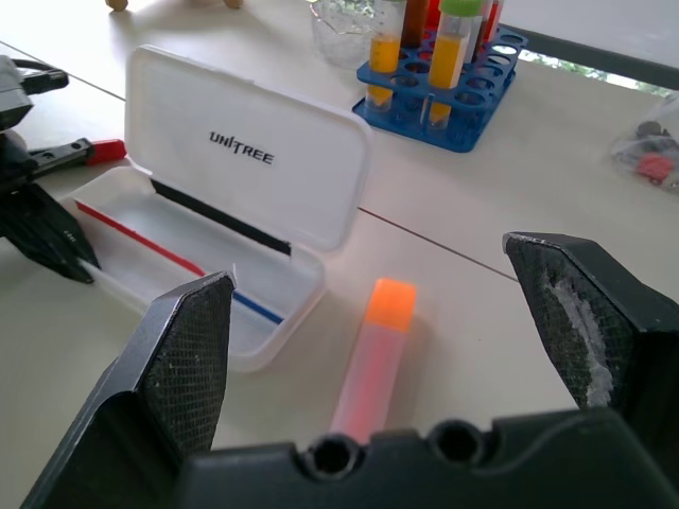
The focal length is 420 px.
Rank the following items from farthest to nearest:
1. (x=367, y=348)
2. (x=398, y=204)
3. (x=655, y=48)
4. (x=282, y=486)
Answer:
(x=655, y=48) > (x=398, y=204) > (x=367, y=348) > (x=282, y=486)

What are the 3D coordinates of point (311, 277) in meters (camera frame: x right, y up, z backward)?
(-0.015, -0.016, -0.285)

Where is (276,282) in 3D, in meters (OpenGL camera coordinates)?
(-0.038, -0.019, -0.279)

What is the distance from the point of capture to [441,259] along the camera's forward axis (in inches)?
12.48

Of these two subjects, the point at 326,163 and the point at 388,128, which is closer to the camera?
the point at 326,163

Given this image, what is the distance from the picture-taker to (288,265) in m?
0.290

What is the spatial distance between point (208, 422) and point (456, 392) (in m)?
0.193

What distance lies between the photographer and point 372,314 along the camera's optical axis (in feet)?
0.842

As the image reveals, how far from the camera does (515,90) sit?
0.527 meters

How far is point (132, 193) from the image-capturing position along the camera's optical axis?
1.092 ft

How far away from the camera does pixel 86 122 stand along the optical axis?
1.304ft

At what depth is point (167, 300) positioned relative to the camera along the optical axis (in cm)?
7.9

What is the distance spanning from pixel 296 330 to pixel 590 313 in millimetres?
201

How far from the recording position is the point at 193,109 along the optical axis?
0.279 m

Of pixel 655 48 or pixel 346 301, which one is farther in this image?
pixel 655 48

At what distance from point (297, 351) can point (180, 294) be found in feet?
0.561

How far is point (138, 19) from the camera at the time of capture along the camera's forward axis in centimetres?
56.2

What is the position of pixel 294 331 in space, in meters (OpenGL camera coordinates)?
(-0.024, -0.047, -0.254)

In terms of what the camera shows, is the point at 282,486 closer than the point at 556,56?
Yes

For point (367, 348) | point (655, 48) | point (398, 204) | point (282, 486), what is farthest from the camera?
point (655, 48)

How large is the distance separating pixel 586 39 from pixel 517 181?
38.5cm

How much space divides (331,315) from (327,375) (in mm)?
42
